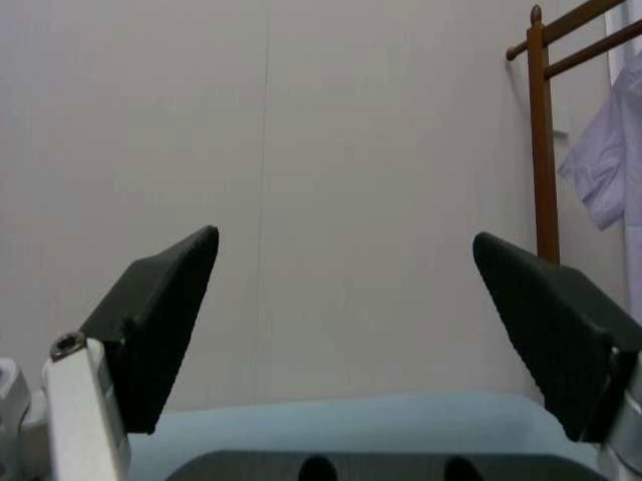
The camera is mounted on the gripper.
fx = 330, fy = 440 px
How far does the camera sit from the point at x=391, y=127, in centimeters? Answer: 76.9 centimeters
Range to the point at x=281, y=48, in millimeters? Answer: 704 millimeters
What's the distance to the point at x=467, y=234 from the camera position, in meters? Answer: 0.805 meters
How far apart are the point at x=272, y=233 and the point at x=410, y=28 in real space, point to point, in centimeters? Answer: 52.7 centimeters
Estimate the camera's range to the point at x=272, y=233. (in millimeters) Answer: 652 millimeters
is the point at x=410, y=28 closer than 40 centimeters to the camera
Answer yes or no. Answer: No
